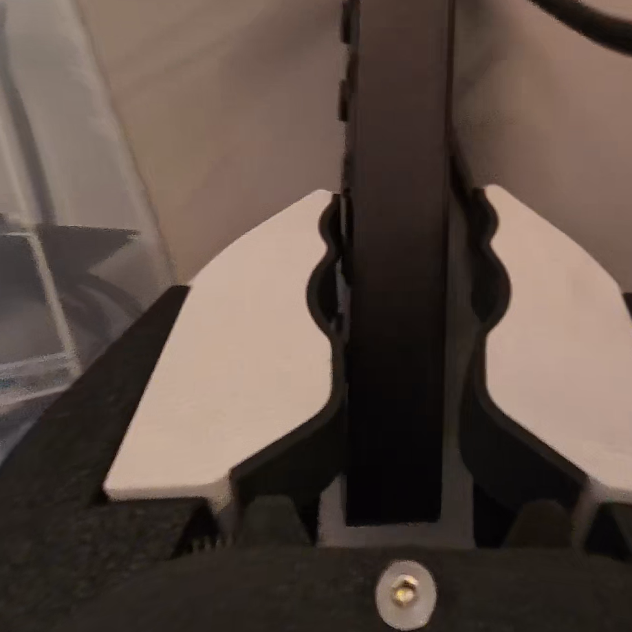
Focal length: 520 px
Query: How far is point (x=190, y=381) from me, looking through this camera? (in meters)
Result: 0.082m
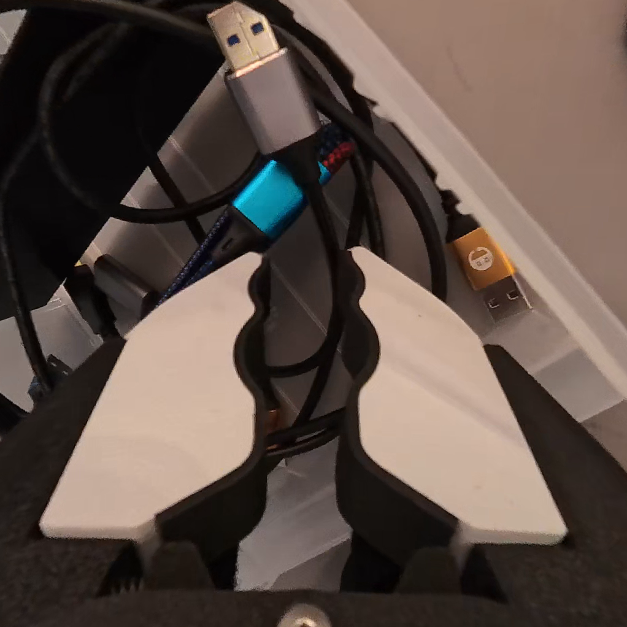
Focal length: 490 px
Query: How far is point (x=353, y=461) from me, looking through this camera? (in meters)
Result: 0.074m
